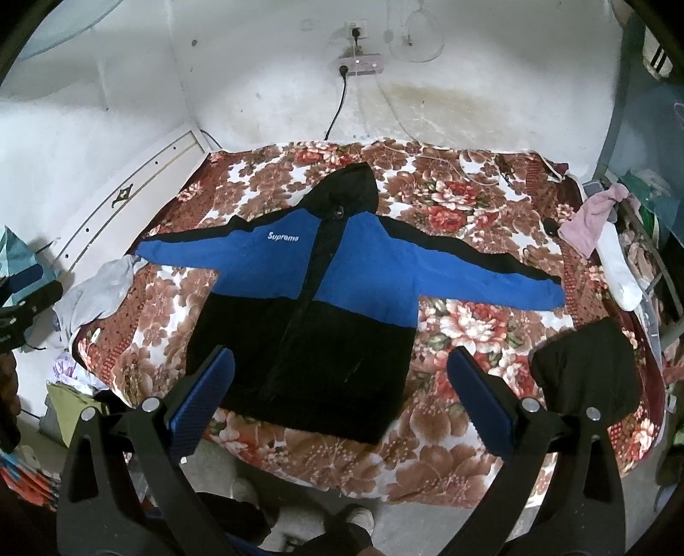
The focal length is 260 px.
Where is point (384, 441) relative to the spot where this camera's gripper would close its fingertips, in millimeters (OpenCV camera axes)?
(77, 274, 294)

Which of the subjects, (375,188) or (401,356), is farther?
(375,188)

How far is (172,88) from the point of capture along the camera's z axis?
3.063ft

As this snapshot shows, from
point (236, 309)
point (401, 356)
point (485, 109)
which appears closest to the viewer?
point (401, 356)

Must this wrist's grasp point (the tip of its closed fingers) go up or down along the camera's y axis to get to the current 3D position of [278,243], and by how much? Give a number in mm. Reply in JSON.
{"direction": "up", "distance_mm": 139}

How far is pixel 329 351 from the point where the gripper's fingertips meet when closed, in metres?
0.44

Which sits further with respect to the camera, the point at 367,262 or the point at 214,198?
the point at 214,198

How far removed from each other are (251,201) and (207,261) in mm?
335

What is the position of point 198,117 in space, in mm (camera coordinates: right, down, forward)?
(-840, -922, 1143)

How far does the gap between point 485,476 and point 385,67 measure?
4.387 feet

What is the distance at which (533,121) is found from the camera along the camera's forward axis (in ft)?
2.48

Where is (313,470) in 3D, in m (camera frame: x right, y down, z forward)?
(-0.056, 0.370, 0.400)

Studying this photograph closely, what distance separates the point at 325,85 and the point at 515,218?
958mm

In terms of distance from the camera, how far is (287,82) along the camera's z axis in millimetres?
943

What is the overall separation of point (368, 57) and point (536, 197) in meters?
0.88

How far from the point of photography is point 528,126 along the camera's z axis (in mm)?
788

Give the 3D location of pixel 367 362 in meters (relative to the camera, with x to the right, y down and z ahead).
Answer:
(0.050, 0.179, 0.532)

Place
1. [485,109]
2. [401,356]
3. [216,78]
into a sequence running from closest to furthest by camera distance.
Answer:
[401,356]
[485,109]
[216,78]

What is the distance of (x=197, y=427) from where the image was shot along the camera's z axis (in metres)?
0.07

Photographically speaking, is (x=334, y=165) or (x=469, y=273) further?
(x=334, y=165)

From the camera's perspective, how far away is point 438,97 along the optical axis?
851 mm

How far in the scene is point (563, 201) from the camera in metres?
0.78

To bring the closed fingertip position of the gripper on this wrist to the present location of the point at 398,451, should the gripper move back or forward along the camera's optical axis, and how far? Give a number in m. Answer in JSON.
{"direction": "forward", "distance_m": 0.283}

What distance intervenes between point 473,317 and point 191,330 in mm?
738

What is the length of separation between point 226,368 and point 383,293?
22.16 inches

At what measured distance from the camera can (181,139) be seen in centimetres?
109.2

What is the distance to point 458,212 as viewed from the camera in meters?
0.85
